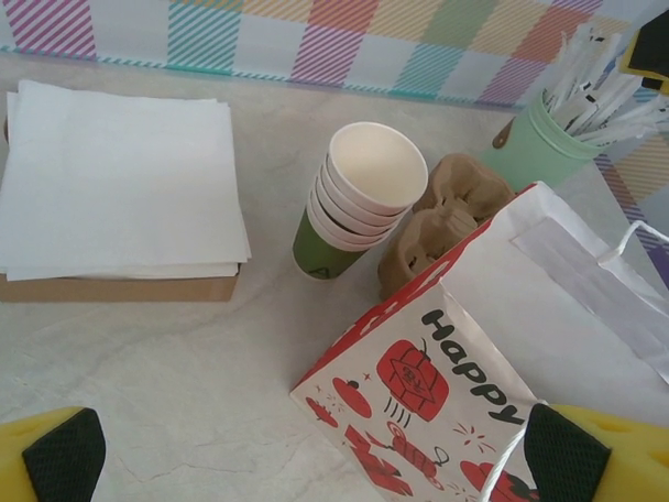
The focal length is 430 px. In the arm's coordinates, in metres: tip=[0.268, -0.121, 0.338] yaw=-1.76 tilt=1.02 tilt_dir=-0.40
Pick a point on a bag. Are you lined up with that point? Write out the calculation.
Bag: pixel (420, 395)
Going straight down, the gripper lands at: (190, 497)
Gap right in the image ~ 0.109 m
Gap up in the image ~ 0.045 m
Image right, in the arm's axes = (cos(yaw), sin(yaw)) = (cos(-1.76), sin(-1.76)) = (-0.188, -0.982)
Image up, in the arm's axes = (-sin(yaw), cos(yaw)) = (0.982, -0.188)
Move = gap right * image right + gap up * image up = 0.109 * (-0.188, -0.982) + 0.045 * (0.982, -0.188) = (0.024, -0.115) m
New position = tip + move = (0.268, -0.121) + (0.024, -0.115) = (0.292, -0.236) m
Distance to move = sqrt(0.024**2 + (-0.115)**2) = 0.117 m
Lined up (within 0.02 m)? 0.117 >= 0.02, so no
